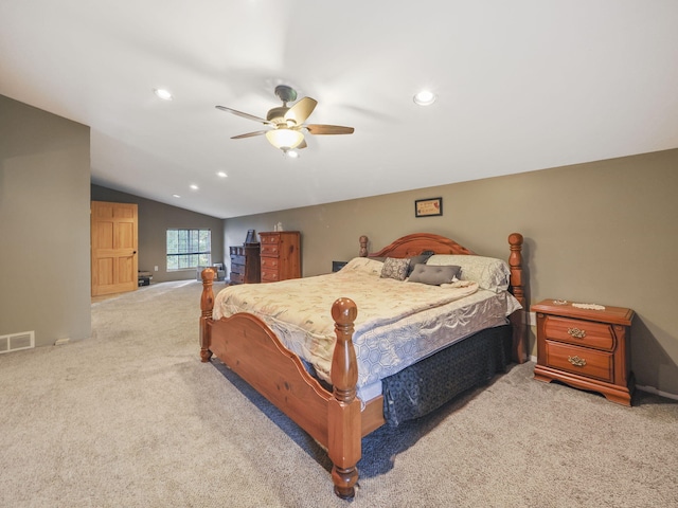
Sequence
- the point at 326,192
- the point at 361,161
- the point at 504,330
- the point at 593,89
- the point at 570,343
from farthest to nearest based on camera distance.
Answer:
1. the point at 326,192
2. the point at 361,161
3. the point at 504,330
4. the point at 570,343
5. the point at 593,89

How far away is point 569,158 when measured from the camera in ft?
8.46

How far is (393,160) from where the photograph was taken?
3266mm

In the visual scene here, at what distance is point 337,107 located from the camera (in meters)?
2.40

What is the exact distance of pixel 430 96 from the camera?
6.91 ft

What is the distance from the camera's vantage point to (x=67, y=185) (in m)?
3.43

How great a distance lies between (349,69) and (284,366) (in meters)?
1.94

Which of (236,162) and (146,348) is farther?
(236,162)

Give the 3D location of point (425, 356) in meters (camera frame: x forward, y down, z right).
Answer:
(1.91, 0.66, 0.56)

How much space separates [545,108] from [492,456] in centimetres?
224

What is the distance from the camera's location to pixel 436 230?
12.1ft

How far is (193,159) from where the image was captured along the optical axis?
4.15 m

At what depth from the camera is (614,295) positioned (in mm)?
2463

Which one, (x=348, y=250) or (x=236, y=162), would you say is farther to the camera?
(x=348, y=250)

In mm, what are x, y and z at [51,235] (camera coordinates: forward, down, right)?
(3354, -210, -3262)

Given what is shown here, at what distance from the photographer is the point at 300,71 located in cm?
202

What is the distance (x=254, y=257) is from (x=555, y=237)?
19.2ft

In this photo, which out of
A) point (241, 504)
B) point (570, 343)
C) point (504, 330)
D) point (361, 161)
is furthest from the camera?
point (361, 161)

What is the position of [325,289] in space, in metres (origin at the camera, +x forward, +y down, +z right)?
(2.79, 0.34, -0.13)

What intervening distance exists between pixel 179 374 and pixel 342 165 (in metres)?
2.80

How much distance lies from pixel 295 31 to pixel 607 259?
2.95 metres

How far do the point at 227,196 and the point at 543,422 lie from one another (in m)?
5.93

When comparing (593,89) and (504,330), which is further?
(504,330)
